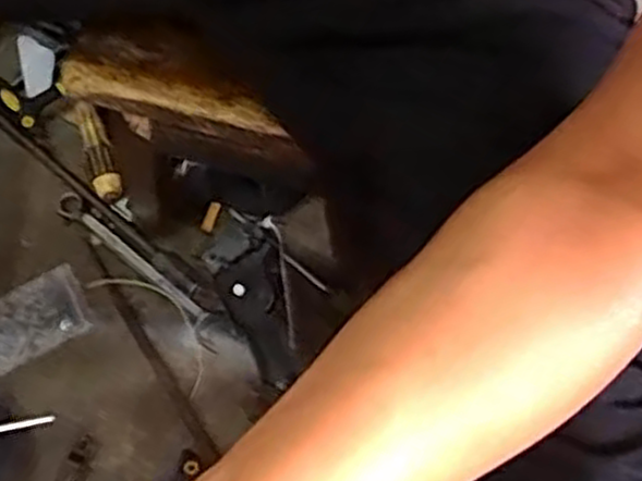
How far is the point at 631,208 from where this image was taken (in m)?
0.303

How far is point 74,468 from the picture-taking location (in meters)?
0.680

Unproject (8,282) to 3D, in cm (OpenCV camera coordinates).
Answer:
(-28.6, 3.8, 74.5)

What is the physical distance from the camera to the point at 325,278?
0.730 metres

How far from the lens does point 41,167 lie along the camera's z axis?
78.7 centimetres

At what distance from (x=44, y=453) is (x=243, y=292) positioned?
213 mm

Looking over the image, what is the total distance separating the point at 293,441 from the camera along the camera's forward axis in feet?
0.887

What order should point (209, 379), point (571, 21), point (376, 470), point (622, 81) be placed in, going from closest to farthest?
point (376, 470), point (622, 81), point (571, 21), point (209, 379)

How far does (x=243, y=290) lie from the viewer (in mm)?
724

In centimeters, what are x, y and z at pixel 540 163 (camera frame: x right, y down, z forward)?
(8.7, -3.0, 33.3)

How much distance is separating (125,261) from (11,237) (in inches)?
4.34

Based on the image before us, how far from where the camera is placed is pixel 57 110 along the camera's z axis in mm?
811

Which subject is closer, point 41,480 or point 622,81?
point 622,81

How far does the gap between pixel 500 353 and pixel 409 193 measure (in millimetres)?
165

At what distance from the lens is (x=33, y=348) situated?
0.729 meters

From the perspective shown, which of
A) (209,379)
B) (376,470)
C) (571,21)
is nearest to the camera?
(376,470)

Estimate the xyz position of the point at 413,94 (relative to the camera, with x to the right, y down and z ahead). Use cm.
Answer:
(4.7, -7.5, 42.7)

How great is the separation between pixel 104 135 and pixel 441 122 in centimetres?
44.4

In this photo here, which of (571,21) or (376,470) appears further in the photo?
(571,21)

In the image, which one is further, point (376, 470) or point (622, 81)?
point (622, 81)

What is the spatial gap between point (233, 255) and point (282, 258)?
44mm

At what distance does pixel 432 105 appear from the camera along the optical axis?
42.6 cm

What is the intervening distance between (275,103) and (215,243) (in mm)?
294
